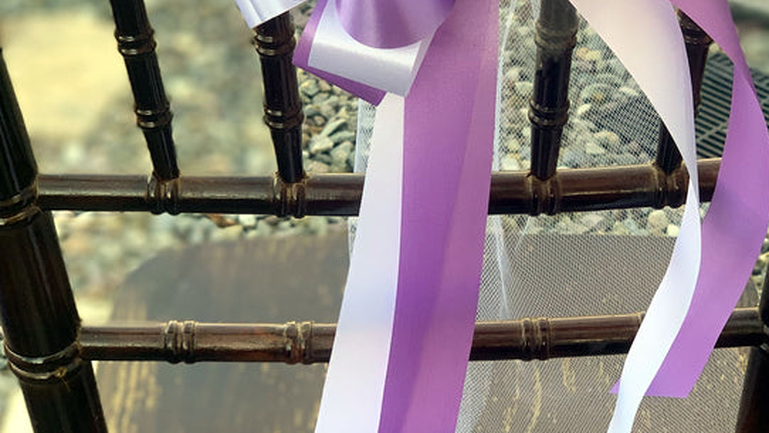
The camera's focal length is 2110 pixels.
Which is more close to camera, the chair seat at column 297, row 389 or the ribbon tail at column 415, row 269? The ribbon tail
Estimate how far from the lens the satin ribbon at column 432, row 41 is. 86.2 cm
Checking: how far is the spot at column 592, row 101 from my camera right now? 100.0 cm
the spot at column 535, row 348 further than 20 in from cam Yes
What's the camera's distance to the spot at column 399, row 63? 84.2 cm
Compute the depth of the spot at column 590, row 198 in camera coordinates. 96.3 cm
